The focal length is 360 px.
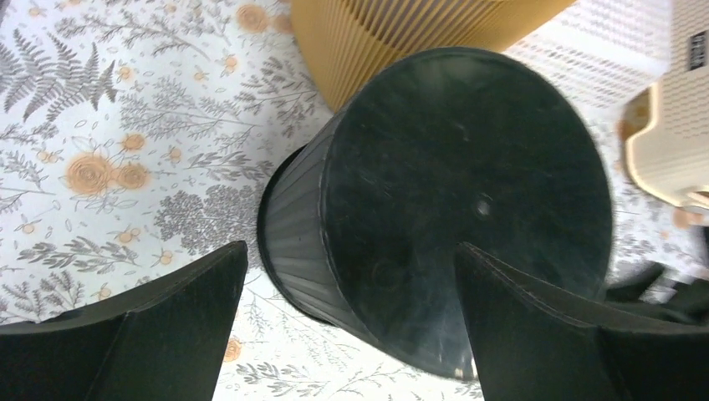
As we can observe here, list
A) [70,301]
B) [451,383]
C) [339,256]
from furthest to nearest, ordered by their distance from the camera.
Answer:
[451,383] → [70,301] → [339,256]

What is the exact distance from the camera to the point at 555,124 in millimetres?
208

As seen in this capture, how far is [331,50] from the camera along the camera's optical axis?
0.35m

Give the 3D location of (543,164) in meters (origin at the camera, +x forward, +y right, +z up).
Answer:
(0.210, 0.110, 0.023)

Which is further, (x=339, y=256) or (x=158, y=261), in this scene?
(x=158, y=261)

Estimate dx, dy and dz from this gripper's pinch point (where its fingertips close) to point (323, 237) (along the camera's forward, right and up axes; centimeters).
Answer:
(1.7, -1.3, 0.3)

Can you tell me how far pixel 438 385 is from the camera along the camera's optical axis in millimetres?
462

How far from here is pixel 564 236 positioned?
0.21 m

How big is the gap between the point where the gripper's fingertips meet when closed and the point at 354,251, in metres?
0.02

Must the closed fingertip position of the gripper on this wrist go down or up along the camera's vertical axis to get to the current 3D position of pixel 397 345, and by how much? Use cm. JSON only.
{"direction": "down", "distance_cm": 4.9}

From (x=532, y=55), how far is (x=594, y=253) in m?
0.36

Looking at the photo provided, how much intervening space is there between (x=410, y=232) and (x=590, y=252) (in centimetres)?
11.3

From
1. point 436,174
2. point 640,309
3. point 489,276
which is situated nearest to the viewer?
point 489,276

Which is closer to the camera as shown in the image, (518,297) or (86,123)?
(518,297)

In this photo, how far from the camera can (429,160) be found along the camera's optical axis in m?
0.19

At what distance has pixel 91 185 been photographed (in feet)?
1.26

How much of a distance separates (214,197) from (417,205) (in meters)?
0.30

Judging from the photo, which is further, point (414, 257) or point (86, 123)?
point (86, 123)

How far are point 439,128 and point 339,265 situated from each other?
0.09 metres

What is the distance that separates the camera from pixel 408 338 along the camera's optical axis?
0.17 m

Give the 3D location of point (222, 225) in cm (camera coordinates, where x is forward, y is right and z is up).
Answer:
(41.4, -15.4, -2.4)

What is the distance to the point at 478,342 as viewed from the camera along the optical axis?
0.12 metres

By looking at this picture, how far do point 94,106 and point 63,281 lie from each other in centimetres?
19.0

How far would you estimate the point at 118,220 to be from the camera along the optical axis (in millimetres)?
387

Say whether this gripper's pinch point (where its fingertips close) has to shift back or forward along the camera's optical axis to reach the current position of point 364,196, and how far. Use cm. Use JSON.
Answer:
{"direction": "forward", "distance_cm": 2.6}

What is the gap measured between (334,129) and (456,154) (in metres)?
0.07

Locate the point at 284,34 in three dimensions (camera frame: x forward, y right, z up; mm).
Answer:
(460, -92, 218)
